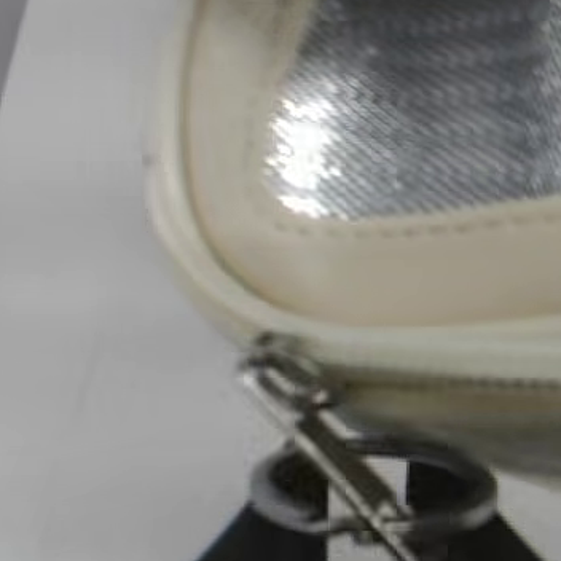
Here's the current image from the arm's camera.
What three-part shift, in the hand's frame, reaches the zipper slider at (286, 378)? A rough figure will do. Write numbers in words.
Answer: Left one centimetre, up three centimetres, back two centimetres
